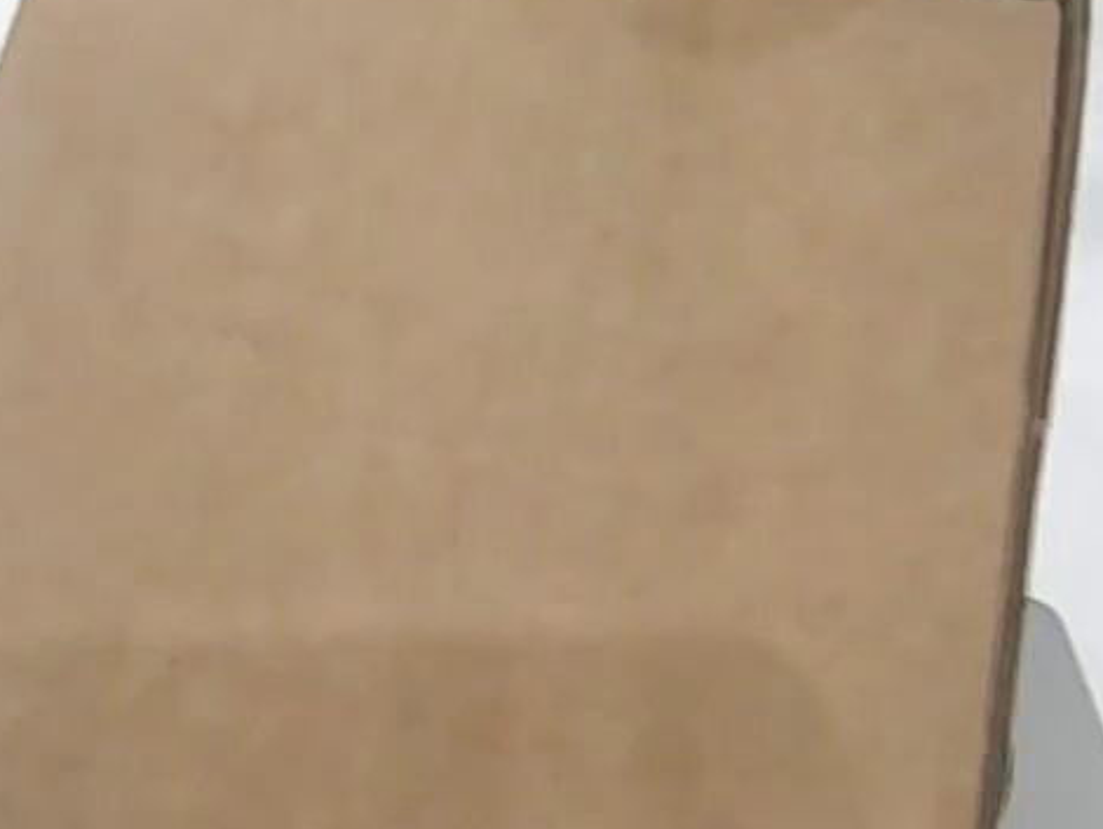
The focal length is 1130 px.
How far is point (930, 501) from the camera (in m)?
0.083
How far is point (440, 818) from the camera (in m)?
0.071
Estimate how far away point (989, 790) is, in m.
0.076
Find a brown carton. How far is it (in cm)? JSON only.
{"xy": [444, 473], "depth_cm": 8.2}
